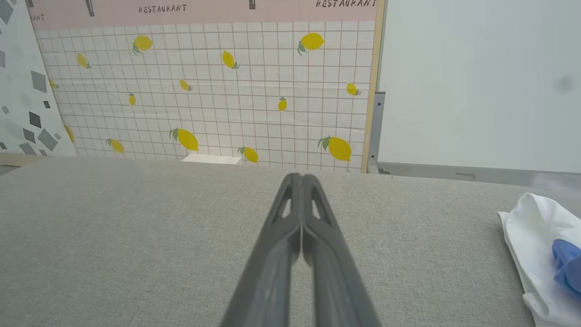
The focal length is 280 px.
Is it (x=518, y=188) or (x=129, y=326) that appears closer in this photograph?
(x=129, y=326)

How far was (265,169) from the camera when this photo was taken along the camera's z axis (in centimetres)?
50.6

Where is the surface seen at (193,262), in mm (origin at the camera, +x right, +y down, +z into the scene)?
(-103, 105, 304)

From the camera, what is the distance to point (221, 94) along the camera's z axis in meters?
0.98

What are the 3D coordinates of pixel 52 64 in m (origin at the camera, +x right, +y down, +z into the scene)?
(-0.919, -0.383, 1.058)

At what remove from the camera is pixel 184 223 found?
36.1cm

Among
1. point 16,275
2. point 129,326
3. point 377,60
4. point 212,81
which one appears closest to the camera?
point 129,326

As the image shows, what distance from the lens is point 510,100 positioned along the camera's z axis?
940 mm

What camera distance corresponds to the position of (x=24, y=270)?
11.83 inches

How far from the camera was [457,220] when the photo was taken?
1.201ft

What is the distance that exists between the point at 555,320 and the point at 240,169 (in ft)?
1.41

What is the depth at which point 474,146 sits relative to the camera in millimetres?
1030

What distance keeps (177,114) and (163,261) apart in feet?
2.78

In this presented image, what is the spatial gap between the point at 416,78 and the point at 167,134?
0.94m

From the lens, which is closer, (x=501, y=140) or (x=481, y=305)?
(x=481, y=305)

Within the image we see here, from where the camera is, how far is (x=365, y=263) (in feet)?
0.97

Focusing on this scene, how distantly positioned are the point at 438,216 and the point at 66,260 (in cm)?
45.0

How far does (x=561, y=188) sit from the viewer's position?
3.412 feet

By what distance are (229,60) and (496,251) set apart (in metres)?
0.87

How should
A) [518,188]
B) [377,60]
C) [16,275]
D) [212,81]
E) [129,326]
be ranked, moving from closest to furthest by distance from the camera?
[129,326]
[16,275]
[518,188]
[377,60]
[212,81]

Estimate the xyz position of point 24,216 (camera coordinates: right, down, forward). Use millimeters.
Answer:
(-374, 74, 388)

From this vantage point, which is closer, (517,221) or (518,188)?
(517,221)

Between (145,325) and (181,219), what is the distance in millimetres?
141
